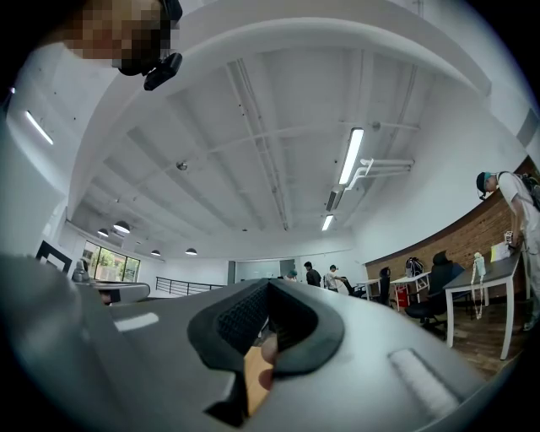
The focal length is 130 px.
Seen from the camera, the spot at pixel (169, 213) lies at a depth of 3.93 m.
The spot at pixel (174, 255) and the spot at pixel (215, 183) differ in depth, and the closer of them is the spot at pixel (215, 183).
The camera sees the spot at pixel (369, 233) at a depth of 3.57 m.
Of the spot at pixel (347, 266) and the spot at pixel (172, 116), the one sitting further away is the spot at pixel (347, 266).
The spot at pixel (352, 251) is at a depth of 4.53 m.
